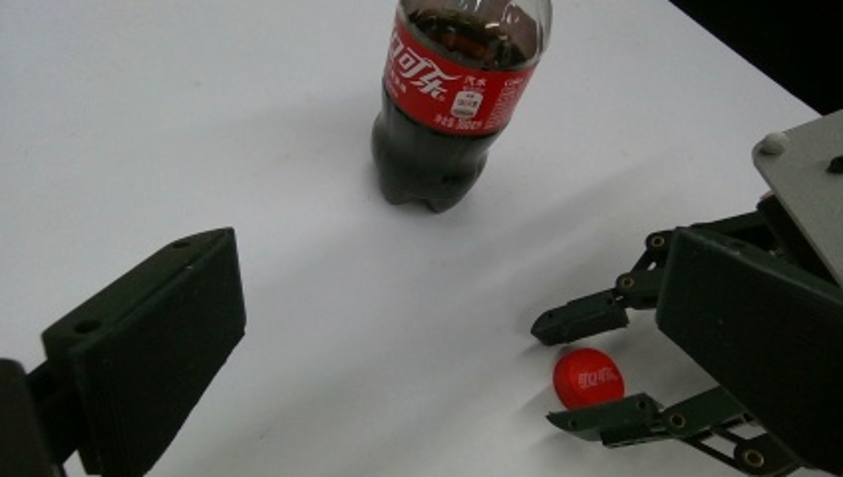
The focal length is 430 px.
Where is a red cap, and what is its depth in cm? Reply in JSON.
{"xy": [587, 372], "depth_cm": 19.9}
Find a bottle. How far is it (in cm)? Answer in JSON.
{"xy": [466, 44], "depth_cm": 15.5}
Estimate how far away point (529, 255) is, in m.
0.241
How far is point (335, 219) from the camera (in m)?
0.224
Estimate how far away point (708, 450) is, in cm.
15.4
